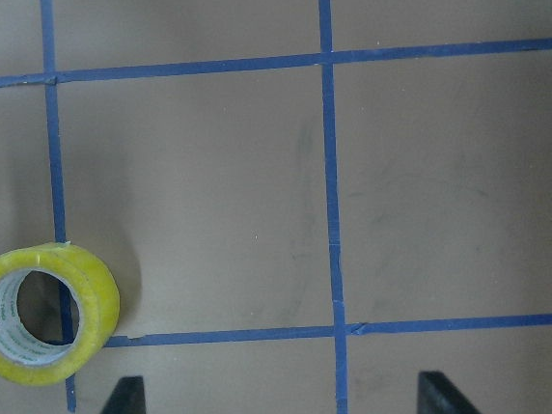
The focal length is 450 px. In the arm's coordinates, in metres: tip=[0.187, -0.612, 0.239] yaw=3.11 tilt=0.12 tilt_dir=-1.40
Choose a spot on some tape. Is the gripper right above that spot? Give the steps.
Tape: pixel (23, 359)
Spot straight below the gripper: (266, 289)
Gap right in the picture ≈ -0.202 m
Gap up in the picture ≈ -0.048 m
Picture right, in the arm's axes = (cos(yaw), sin(yaw)) = (cos(3.11), sin(3.11)) = (-1.000, 0.032)
Picture up, in the arm's axes = (-sin(yaw), cos(yaw)) = (-0.032, -1.000)
Move = gap right * picture right + gap up * picture up = -0.202 * (-1.000, 0.032) + (-0.048) * (-0.032, -1.000) = (0.204, 0.042) m
Target = tip + move = (0.187, -0.612) + (0.204, 0.042) = (0.391, -0.570) m
Distance to move = sqrt(0.204^2 + 0.042^2) = 0.208 m
Lined up (within 0.02 m)? 0.208 >= 0.02, so no
